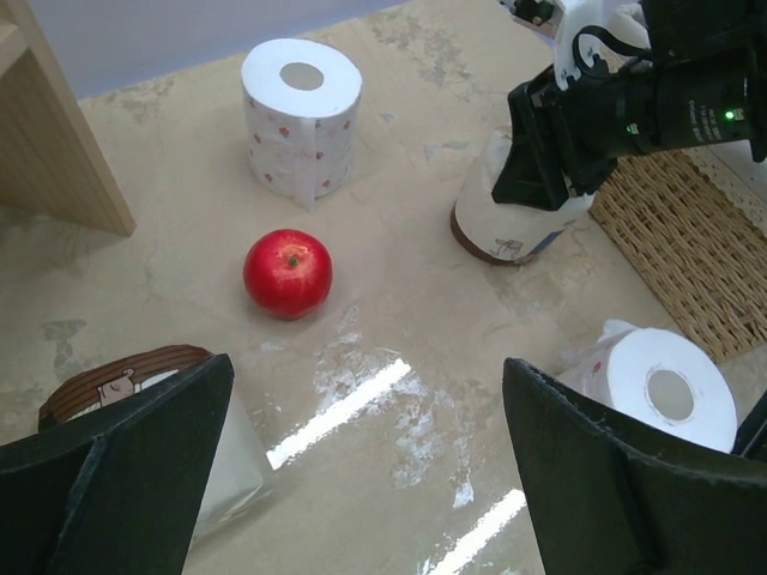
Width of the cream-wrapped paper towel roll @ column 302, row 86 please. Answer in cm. About 9.9 centimetres.
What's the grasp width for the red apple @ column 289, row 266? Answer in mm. It measures about 74 millimetres.
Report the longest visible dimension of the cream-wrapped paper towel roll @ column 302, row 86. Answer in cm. Probably 15.6 centimetres.
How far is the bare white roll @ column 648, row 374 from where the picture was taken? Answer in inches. 13.8 inches or so.
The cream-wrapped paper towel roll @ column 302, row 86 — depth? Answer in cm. 42.8 centimetres or so.
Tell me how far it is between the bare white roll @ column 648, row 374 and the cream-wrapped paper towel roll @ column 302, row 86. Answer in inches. That's roughly 15.0 inches.
